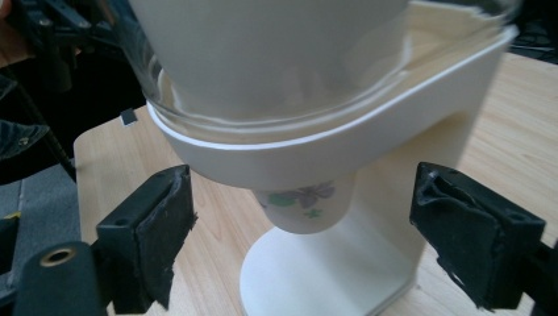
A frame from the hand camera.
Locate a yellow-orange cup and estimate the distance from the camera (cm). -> There isn't a yellow-orange cup in this view.
